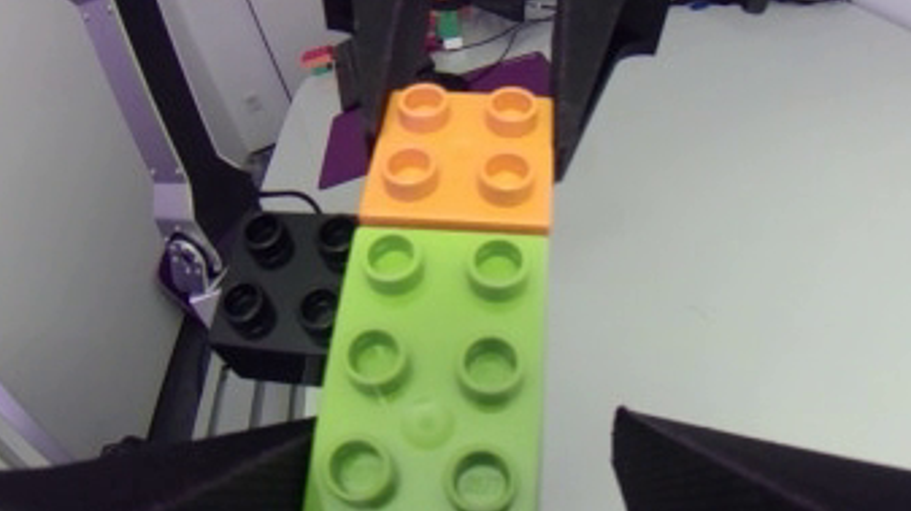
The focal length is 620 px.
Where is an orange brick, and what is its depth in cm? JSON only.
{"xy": [458, 177], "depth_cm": 10.0}
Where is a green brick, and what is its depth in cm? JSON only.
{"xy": [423, 488], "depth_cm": 8.1}
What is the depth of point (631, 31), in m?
0.15
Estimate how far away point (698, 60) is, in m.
0.78
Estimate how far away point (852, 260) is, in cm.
43.3
